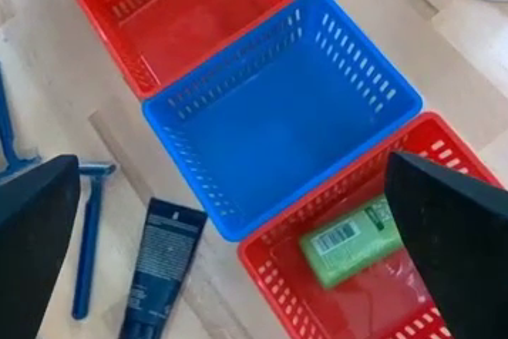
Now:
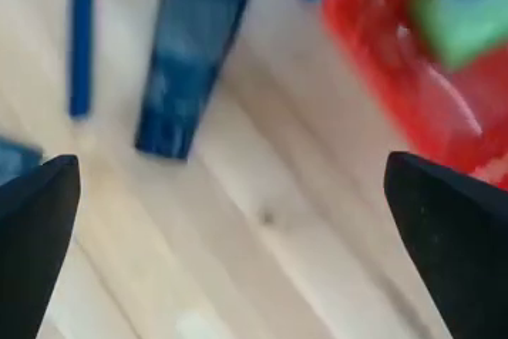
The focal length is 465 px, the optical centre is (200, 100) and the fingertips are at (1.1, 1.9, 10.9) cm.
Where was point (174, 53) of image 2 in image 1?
[149, 272]
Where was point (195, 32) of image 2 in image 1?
[164, 257]
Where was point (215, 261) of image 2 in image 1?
out of view
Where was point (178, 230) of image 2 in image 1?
out of view
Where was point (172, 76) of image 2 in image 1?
[148, 290]
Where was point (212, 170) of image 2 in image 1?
out of view
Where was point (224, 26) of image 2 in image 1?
[184, 255]
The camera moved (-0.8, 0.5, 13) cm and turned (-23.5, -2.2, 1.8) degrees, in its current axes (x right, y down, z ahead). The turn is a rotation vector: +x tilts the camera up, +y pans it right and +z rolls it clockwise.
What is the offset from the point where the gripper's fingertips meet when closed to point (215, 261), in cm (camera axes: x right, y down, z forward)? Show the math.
Match in image 1: out of view, so can't triangulate
Depth by eye ≈ 23.8 cm
Right of the camera = (x - centre x) · depth / focal length = (215 - 200) · 23.8 / 465 = 0.8 cm
Down from the camera = (y - centre y) · depth / focal length = (261 - 100) · 23.8 / 465 = 8.2 cm
From the fingertips = (right, down, depth) - fingertips = (0.8, 8.2, 23.8) - (1.1, 1.9, 10.9) = (-0.3, 6.3, 12.9) cm
Between the fingers? no
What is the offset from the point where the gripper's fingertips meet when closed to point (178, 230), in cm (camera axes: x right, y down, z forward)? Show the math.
Match in image 1: out of view, so can't triangulate
Depth by eye ≈ 24.1 cm
Right of the camera = (x - centre x) · depth / focal length = (178 - 200) · 24.1 / 465 = -1.1 cm
Down from the camera = (y - centre y) · depth / focal length = (230 - 100) · 24.1 / 465 = 6.7 cm
From the fingertips = (right, down, depth) - fingertips = (-1.1, 6.7, 24.1) - (1.1, 1.9, 10.9) = (-2.2, 4.8, 13.2) cm
Between the fingers? no
